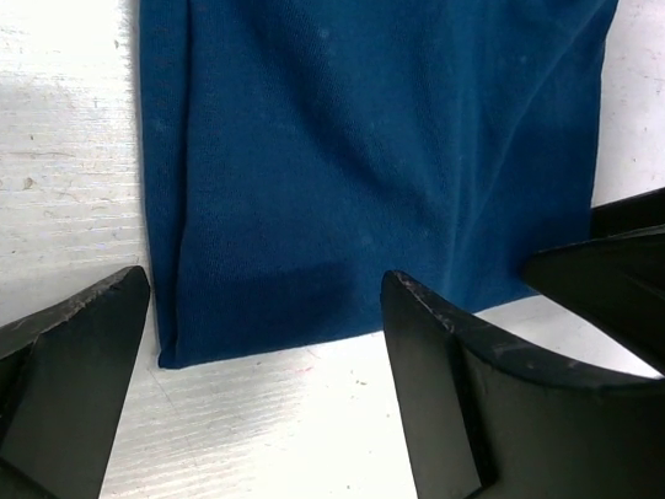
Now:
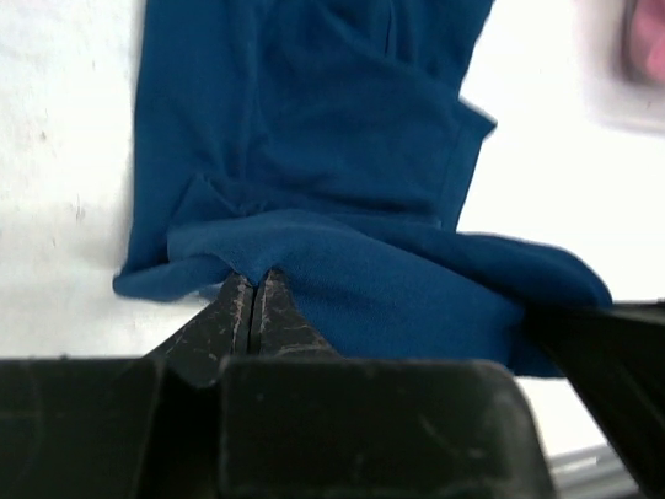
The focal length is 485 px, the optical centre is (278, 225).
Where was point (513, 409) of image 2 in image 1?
on the gripper
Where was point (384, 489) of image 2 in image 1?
on the gripper
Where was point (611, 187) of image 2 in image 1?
out of view
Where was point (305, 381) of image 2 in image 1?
on the gripper
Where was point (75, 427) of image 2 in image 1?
on the gripper
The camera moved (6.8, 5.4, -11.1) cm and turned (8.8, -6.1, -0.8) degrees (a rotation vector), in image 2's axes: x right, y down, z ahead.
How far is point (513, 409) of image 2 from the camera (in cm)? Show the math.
Match in image 1: it moves with the camera, so can't triangulate
Depth by eye ≈ 3.2 cm
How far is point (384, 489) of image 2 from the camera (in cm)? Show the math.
Match in image 1: it moves with the camera, so can't triangulate
Depth by eye ≈ 2.9 cm
